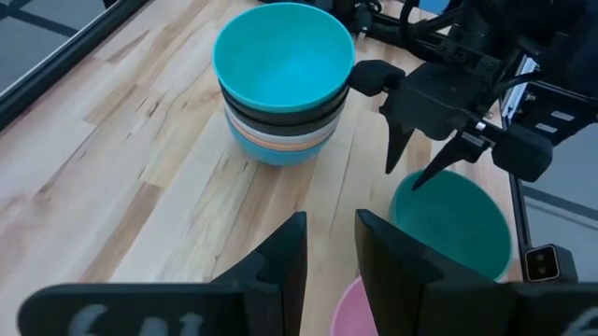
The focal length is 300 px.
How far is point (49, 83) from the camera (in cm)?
43.7
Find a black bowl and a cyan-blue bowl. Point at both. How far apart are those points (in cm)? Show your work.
Black bowl: pixel (295, 118), depth ≈ 30.0 cm
Cyan-blue bowl: pixel (283, 48), depth ≈ 35.9 cm
Difference in the image plane ≈ 9.5 cm
Depth difference = 35.9 − 30.0 = 5.9 cm
Distance = √(difference in the image plane² + depth difference²) = √(9.5² + 5.9²) = 11.2 cm
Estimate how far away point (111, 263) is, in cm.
33.1
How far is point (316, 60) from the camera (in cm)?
35.4
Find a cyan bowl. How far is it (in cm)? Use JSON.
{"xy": [447, 214], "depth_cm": 41.3}
